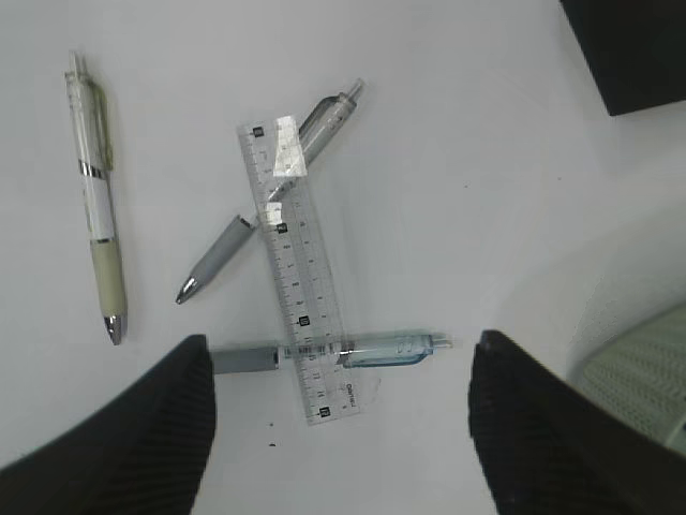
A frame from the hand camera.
If you measured straight from the grey pen at x=332, y=112 to the ruler at x=270, y=144 with a ruler, what would you get?
A. 0.079 m
B. 0.037 m
C. 0.017 m
B

the ruler, width
A. 0.082 m
B. 0.049 m
C. 0.030 m
D. 0.137 m
C

How long is the ruler physically?
A. 0.258 m
B. 0.404 m
C. 0.105 m
D. 0.165 m
D

what is distance of the ruler to the camera
A. 0.541 m
B. 0.141 m
C. 0.276 m
C

